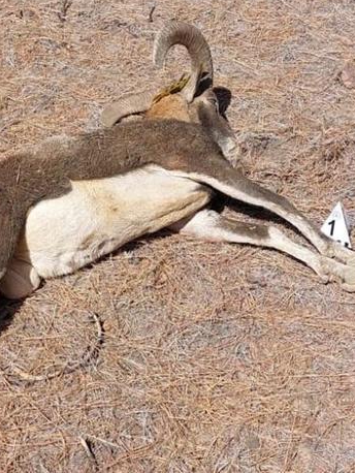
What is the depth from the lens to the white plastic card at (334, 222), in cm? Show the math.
Opposite edges: (337, 201), (351, 248)
Real span parallel to the image plane ≈ 31.5 cm
Span in the image = √((351 − 337)² + (248 − 201)²) = 49 px
Focal length ≈ 770 px
Depth = focal length × real span ÷ span in the image = 770 × 31.5 ÷ 49 = 495.0 cm
